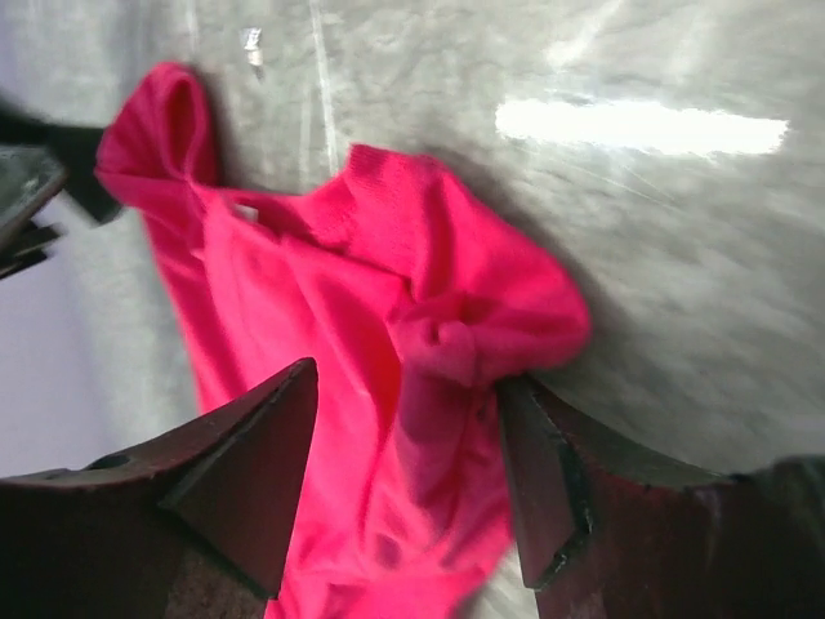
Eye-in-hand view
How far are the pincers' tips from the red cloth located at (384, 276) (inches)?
Approximately 1.2 inches.

